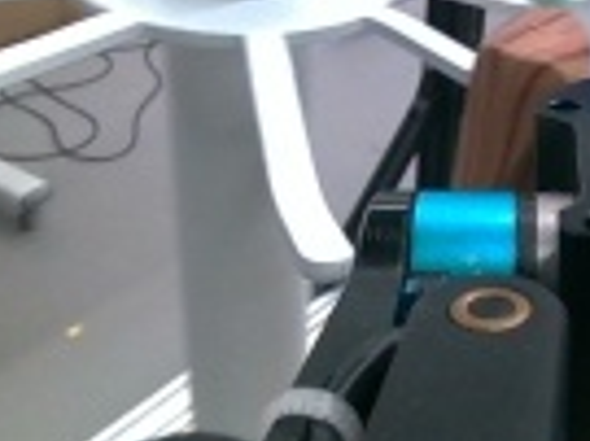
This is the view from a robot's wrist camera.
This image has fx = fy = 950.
Q1. How far is the spot at (28, 24) from where the picture was taken (m)?
A1. 2.50 m

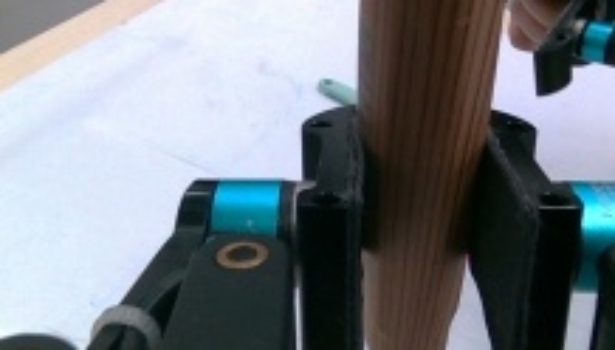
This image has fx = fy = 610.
Q2. How far is the spot at (263, 18) from where the picture was taken (m)?
A2. 0.61 m

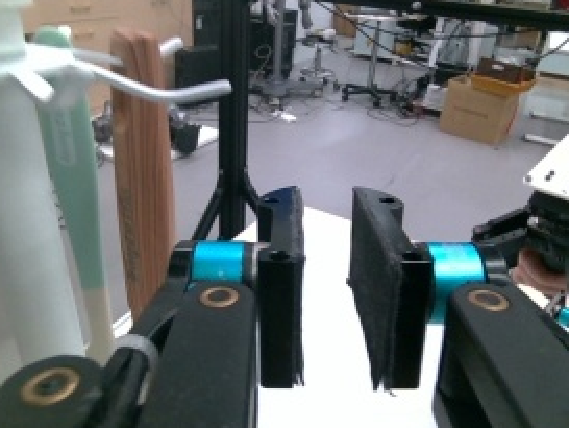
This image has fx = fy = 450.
Q3. How far is the spot at (240, 174) from where the picture was taken (m)?
A3. 1.67 m

